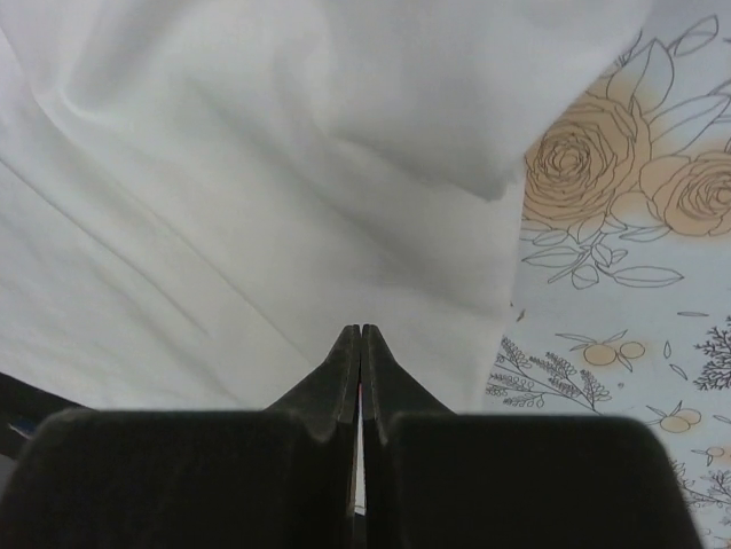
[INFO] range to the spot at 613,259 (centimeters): 15
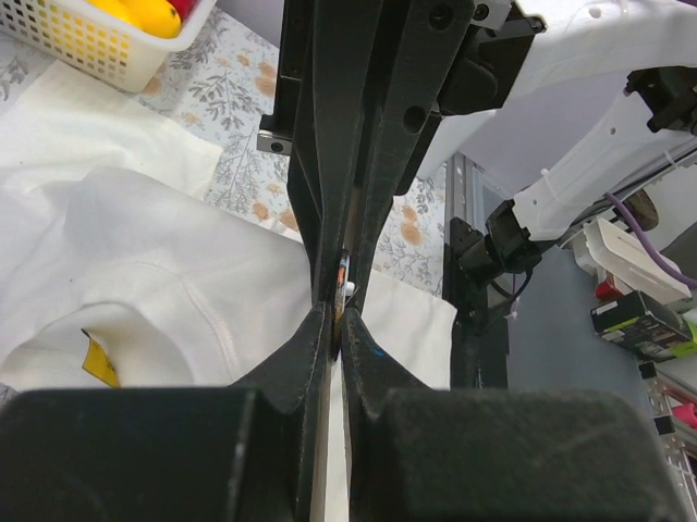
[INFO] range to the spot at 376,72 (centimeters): 15
